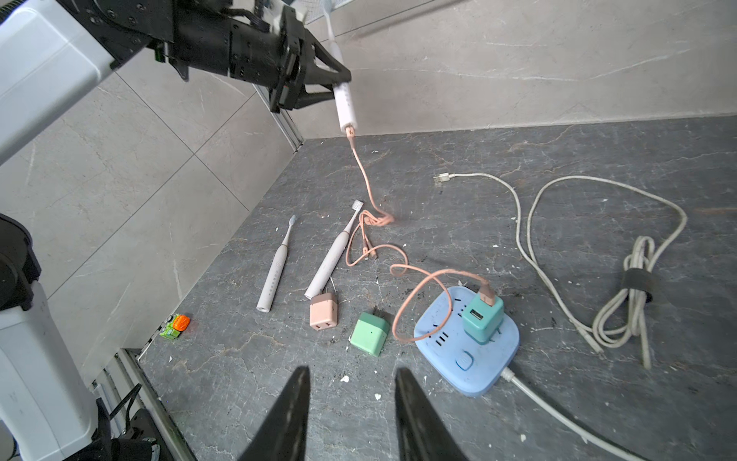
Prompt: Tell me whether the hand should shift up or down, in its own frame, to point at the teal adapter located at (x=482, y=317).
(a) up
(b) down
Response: b

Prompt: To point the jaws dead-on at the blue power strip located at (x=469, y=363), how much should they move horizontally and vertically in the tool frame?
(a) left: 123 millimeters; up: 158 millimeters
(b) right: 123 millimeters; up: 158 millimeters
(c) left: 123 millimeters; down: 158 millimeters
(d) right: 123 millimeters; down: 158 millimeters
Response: d

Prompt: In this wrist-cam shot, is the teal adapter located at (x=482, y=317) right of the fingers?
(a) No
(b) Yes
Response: b

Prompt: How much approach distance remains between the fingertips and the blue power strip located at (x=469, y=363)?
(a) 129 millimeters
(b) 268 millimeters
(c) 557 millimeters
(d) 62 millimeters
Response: a

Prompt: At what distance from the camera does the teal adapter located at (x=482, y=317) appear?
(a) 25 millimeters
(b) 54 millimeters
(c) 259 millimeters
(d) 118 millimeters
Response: c

